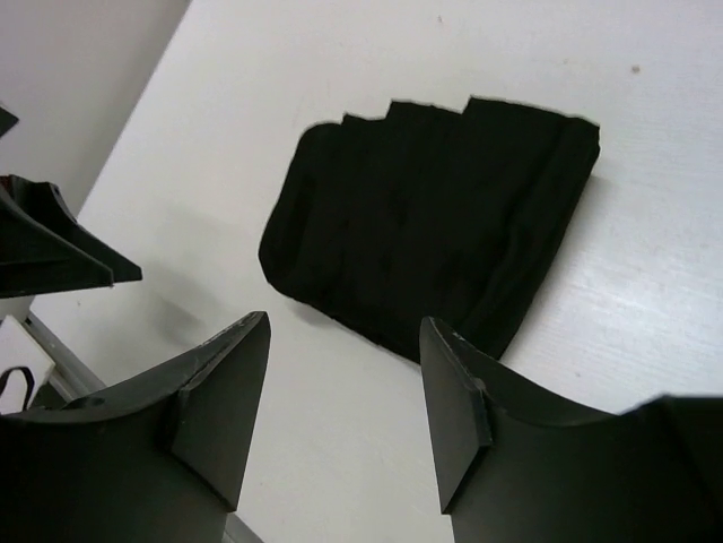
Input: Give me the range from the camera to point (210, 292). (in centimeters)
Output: 51
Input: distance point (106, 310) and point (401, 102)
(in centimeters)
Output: 48
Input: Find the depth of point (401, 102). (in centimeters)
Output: 44
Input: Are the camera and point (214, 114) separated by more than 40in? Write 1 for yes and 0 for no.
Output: 0
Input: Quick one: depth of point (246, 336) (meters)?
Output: 0.12
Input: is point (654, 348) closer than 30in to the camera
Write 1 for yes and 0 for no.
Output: 1
